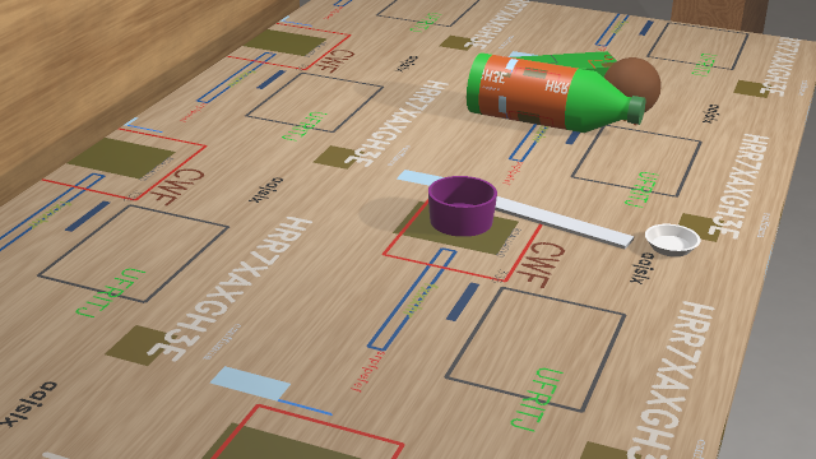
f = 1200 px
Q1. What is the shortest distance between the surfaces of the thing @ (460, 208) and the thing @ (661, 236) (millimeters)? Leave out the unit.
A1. 142

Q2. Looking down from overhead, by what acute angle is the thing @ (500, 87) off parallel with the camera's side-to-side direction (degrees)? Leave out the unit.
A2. 22

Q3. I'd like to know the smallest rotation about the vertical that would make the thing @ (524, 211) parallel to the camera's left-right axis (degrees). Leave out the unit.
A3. 32

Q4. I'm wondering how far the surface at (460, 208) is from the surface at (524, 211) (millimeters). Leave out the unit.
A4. 86

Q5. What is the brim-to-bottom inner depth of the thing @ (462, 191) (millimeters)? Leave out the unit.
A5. 28

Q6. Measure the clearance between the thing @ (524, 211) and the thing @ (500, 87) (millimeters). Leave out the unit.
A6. 163

